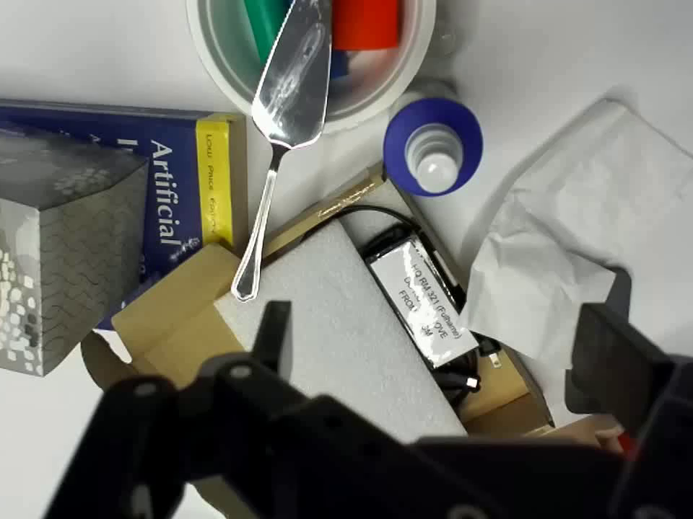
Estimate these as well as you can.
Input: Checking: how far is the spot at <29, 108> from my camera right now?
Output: About 37.6 cm from the camera.
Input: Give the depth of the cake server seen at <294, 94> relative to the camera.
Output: It's about 33.3 cm away.
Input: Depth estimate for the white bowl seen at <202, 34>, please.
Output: 33.1 cm, roughly.
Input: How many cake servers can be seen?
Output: There is one cake server.
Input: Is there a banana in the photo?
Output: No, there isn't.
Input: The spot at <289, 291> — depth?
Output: Close to 39.9 cm.
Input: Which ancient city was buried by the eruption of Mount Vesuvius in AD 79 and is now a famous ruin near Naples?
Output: Pompeii
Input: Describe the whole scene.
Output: Various items are spread over a white surface, including an open cardboard box with foam and a labelled black device inside, a blue book, a patterned grey box and a crumpled white sheet. A metal cake server rests across a white bowl of colourful objects and the cardboard box, near a bottle with a blue and white top. Dark gripper parts cover the bottom of the view.
